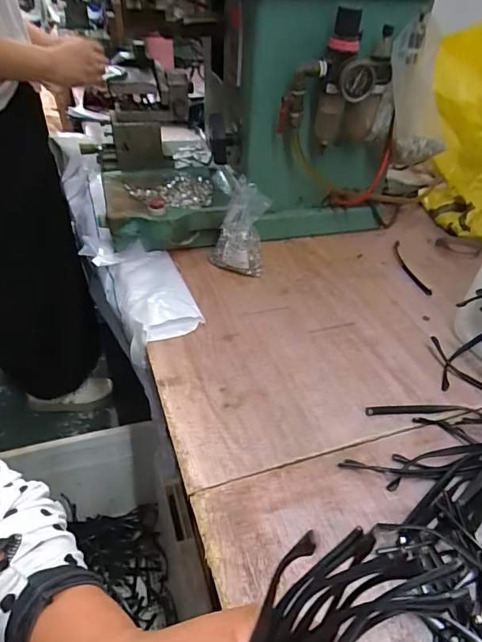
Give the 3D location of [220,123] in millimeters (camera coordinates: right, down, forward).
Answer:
(-31, -294, 715)

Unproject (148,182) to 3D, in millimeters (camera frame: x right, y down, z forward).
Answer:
(-136, -203, 702)

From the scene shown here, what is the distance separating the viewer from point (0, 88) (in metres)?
0.829

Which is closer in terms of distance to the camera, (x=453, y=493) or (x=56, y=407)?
(x=453, y=493)

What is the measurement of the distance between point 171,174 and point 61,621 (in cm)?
61.8

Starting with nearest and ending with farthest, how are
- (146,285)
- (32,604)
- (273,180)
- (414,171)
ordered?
(32,604)
(146,285)
(273,180)
(414,171)

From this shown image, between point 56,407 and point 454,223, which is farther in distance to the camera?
point 56,407

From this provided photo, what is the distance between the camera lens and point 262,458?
42.3cm

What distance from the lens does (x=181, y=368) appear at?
19.68 inches

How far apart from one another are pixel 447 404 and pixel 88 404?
3.582ft

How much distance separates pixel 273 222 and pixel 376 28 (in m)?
0.276

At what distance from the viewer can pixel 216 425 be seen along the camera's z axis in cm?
45.1

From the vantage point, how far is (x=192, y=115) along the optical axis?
3.683 feet

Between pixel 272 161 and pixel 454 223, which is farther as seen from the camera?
pixel 454 223

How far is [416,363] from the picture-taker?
0.533 m

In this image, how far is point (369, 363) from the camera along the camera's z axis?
52.9 centimetres

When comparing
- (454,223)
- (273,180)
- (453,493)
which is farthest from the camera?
(454,223)

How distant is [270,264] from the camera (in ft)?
2.183

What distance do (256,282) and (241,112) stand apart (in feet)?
0.767

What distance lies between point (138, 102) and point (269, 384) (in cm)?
50.5

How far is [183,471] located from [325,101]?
0.471 m

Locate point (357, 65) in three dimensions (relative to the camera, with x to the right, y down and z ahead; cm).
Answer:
(13.3, -28.9, 54.3)

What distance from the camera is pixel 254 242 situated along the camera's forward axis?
63.9cm
